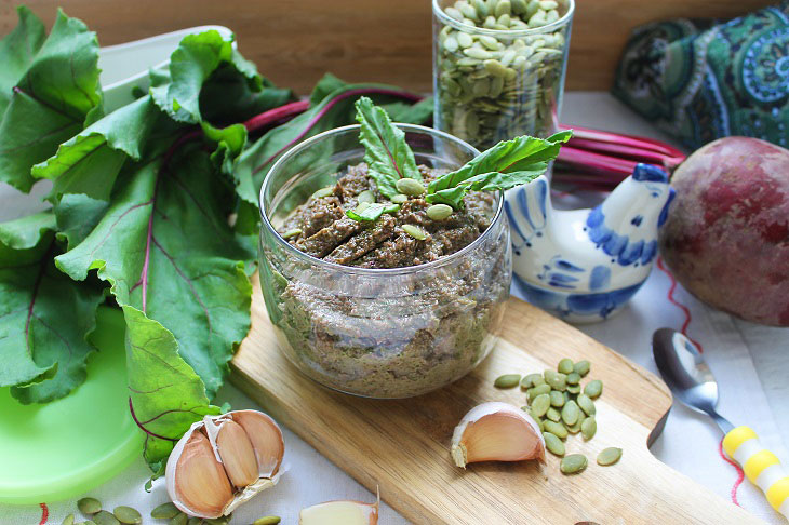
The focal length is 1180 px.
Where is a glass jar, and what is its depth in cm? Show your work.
Position in the image: (380, 301)
Endpoints: (270, 172), (465, 373)
Size in the image = sqrt((465 - 270)**2 + (373 - 172)**2) = 280 px
True size ~ 11.2 cm
Distance = focal length * true size / size in the image = 1180 * 11.2 / 280 = 47.2 cm
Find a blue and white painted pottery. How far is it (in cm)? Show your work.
Position in the image: (587, 244)
Endpoints: (520, 279), (673, 194)
Size in the image = sqrt((673 - 520)**2 + (279 - 194)**2) = 175 px
True size ~ 8.0 cm
Distance = focal length * true size / size in the image = 1180 * 8.0 / 175 = 53.9 cm
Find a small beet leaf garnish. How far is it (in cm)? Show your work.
Position in the image: (497, 169)
Endpoints: (425, 199), (572, 134)
Size in the image = sqrt((572 - 425)**2 + (199 - 134)**2) = 161 px
True size ~ 6.4 cm
Distance = focal length * true size / size in the image = 1180 * 6.4 / 161 = 46.9 cm
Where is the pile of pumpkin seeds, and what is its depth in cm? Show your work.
Position in the image: (563, 409)
Endpoints: (542, 374), (603, 466)
Size in the image = sqrt((603 - 542)**2 + (466 - 374)**2) = 110 px
True size ~ 4.7 cm
Distance = focal length * true size / size in the image = 1180 * 4.7 / 110 = 50.4 cm
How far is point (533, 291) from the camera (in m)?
0.552
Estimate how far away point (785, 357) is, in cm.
54.9
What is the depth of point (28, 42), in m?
0.577
